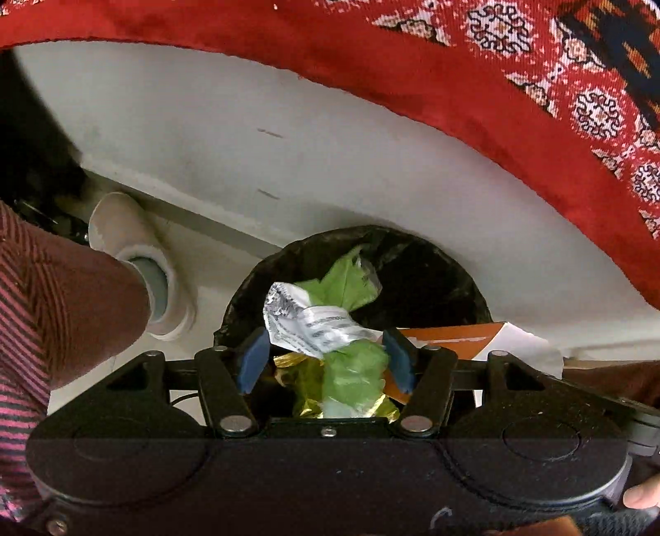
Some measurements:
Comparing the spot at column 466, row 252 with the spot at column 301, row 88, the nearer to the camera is the spot at column 301, row 88.
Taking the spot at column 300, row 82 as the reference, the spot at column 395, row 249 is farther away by 11.7 centimeters.
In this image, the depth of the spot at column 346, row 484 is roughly 4.2 centimeters.
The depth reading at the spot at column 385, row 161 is 21.6 centimeters.
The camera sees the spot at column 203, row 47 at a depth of 9.2 centimeters.
